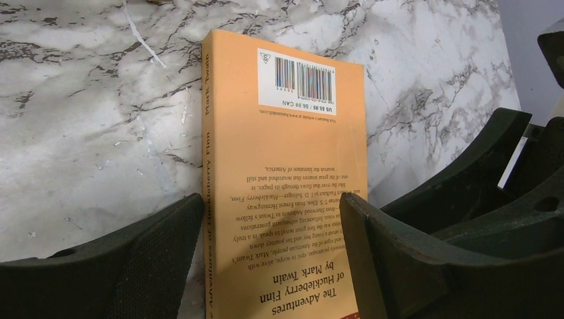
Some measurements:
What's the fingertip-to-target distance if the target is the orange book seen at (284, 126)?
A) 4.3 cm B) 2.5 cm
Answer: A
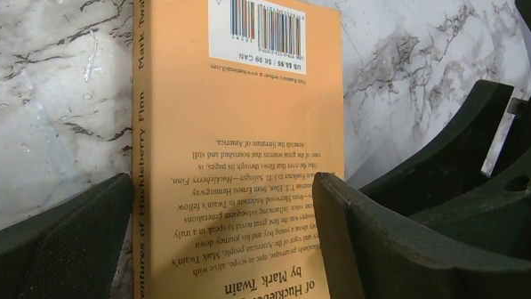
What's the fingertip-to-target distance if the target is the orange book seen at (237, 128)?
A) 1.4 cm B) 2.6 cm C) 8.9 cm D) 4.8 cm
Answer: B
